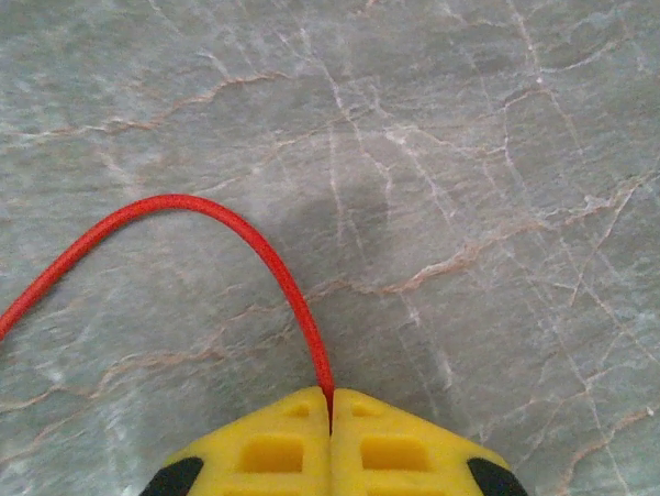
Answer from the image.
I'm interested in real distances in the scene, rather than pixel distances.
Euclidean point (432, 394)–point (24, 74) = 12 cm
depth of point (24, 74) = 10 cm
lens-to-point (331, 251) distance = 10 cm
